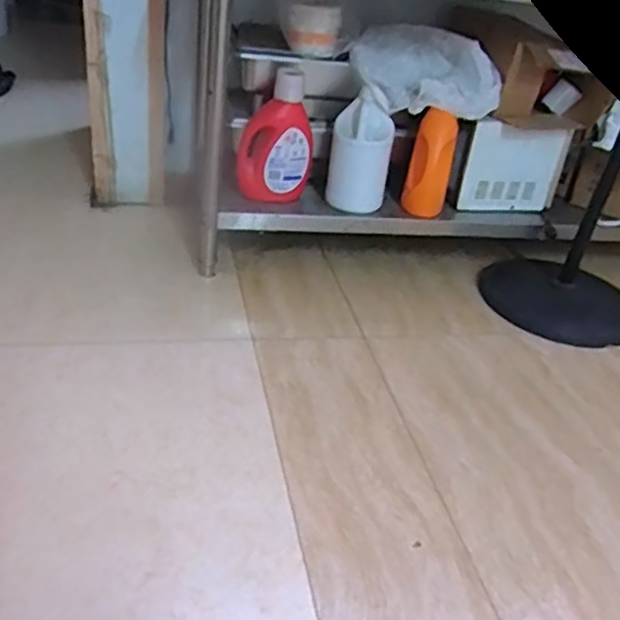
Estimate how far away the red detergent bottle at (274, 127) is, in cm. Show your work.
Edges: (281, 67), (272, 203)
Real size ~ 34.5 cm
Size in the image = sqrt((281 - 272)**2 + (203 - 67)**2) = 136 px
Focal length ~ 650 px
Depth = focal length * real size / size in the image = 650 * 34.5 / 136 = 164.9 cm
